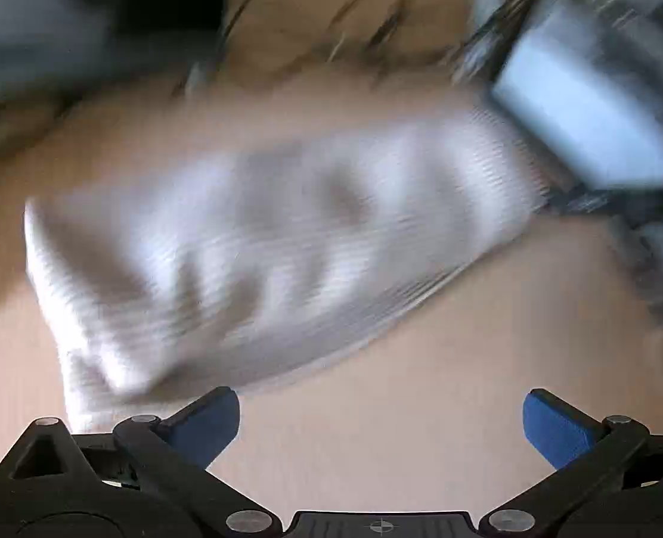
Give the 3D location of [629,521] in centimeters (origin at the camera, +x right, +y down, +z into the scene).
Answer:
(4.4, 3.8, 4.8)

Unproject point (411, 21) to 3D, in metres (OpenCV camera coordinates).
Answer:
(0.084, -0.282, 0.446)

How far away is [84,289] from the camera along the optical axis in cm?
16.3

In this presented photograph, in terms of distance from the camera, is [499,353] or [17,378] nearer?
[17,378]

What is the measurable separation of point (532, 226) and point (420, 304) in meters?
0.174

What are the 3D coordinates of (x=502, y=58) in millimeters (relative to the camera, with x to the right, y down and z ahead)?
(202, -262, 475)

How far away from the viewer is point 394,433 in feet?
0.716

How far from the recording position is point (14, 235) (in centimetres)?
23.8

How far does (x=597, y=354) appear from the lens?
0.953 feet

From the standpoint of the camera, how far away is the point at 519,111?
1.550 feet

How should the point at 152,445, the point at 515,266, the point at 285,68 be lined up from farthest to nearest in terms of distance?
1. the point at 285,68
2. the point at 515,266
3. the point at 152,445

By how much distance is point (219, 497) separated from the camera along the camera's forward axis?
0.222 ft

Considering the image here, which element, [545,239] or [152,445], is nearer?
[152,445]

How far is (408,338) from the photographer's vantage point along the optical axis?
0.259 m

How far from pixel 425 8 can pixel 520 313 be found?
1.191 feet

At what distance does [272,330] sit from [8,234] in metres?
0.196

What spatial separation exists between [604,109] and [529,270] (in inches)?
8.04

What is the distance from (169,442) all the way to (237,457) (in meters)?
0.108

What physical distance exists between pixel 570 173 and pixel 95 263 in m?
0.442

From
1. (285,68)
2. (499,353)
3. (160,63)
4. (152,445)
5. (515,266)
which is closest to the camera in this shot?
(152,445)

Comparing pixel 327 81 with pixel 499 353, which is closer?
pixel 499 353

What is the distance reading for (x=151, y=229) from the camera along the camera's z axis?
18.8cm

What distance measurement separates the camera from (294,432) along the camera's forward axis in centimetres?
20.7
